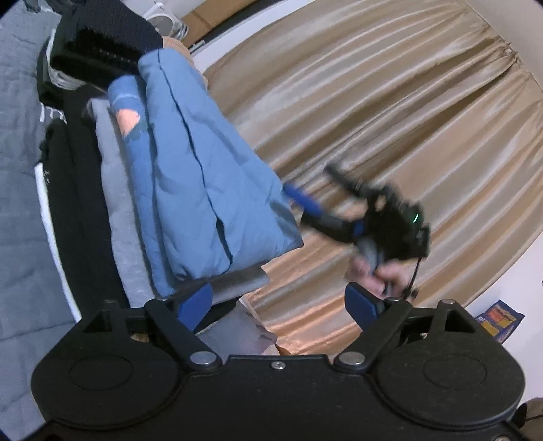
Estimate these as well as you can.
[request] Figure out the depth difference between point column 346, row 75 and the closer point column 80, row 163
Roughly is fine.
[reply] 0.86 metres
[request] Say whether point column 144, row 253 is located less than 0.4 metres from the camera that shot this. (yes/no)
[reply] Yes
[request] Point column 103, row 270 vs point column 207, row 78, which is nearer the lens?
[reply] Point column 103, row 270
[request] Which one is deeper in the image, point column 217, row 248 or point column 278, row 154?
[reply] Point column 278, row 154
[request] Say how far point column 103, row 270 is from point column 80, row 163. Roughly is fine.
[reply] 0.12 metres
